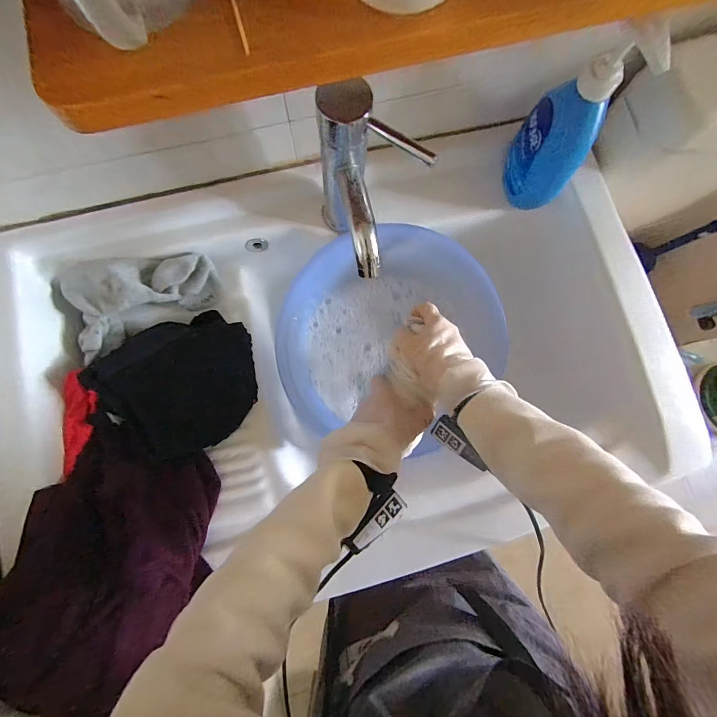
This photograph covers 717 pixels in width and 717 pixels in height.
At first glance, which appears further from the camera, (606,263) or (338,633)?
(338,633)

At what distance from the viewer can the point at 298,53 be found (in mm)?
204

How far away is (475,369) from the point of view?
36.9cm

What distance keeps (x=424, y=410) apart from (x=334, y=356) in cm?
19.6

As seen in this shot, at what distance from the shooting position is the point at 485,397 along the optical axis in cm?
32.8

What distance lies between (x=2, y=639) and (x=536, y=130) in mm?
774

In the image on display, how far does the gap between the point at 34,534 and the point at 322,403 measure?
0.355 meters

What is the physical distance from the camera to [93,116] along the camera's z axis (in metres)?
0.202

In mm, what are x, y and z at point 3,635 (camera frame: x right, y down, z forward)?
(-339, 265, 340)

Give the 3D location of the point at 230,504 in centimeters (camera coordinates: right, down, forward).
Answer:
(-15.8, 17.9, 43.7)

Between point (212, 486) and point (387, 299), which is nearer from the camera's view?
point (212, 486)

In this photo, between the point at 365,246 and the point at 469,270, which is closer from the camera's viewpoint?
the point at 365,246

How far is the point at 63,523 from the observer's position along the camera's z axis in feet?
1.253

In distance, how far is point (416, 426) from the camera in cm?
40.5

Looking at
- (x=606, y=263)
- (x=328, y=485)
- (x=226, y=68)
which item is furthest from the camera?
(x=606, y=263)

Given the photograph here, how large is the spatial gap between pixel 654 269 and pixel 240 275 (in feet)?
4.614

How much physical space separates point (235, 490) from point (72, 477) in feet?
0.593

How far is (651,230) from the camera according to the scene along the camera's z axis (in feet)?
3.799

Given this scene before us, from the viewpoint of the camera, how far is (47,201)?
43.5 cm

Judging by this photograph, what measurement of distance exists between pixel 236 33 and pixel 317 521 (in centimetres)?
33.1

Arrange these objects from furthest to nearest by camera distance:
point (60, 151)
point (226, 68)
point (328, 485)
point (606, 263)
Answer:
point (606, 263)
point (60, 151)
point (328, 485)
point (226, 68)

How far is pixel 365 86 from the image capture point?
0.297 m

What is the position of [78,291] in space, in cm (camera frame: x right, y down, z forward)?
(-37.0, -8.8, 46.9)
